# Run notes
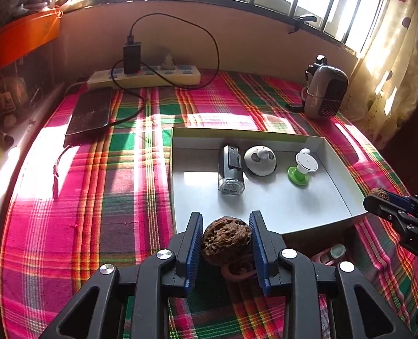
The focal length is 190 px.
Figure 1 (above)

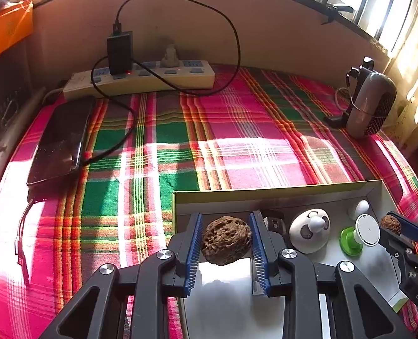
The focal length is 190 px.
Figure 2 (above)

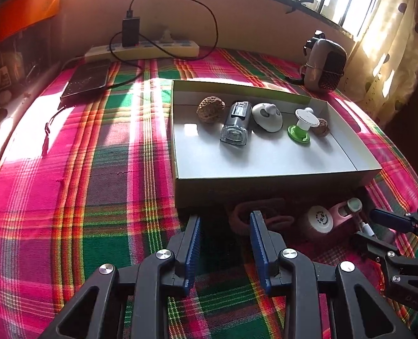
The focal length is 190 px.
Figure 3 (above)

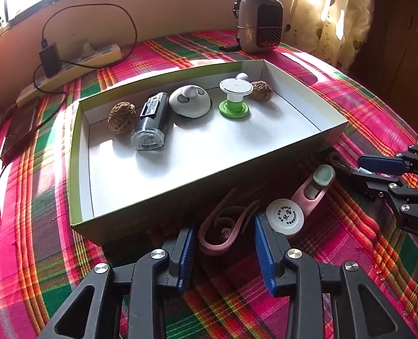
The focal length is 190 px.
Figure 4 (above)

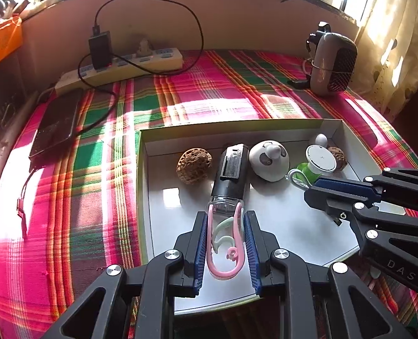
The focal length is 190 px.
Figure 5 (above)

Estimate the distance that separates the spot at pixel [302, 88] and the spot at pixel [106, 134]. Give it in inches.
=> 13.8
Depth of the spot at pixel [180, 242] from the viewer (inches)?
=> 3.6
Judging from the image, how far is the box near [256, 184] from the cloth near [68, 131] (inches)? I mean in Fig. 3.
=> 8.4
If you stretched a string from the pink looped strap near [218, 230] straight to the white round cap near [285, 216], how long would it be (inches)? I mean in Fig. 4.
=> 1.7
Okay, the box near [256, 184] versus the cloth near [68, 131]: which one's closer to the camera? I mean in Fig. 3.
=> box
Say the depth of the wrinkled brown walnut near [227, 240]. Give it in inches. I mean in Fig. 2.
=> 3.8
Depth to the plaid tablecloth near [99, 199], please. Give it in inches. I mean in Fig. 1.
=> 7.4
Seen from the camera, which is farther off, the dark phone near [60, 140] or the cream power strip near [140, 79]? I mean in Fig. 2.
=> cream power strip
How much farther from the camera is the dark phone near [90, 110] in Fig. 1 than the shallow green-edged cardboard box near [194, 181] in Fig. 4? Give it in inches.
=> 6.7
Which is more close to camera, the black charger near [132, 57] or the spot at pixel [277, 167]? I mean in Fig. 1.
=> spot at pixel [277, 167]
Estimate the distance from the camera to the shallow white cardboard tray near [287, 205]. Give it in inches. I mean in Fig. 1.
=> 8.6
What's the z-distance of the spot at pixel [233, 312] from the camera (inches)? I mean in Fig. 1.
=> 5.2
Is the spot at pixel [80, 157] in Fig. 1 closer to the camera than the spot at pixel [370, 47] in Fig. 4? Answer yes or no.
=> Yes
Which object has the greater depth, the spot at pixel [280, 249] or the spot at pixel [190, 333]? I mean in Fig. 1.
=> spot at pixel [190, 333]
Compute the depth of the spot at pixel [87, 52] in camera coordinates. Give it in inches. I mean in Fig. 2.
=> 11.2
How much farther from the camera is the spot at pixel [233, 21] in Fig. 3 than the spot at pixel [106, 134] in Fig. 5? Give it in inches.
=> 8.6
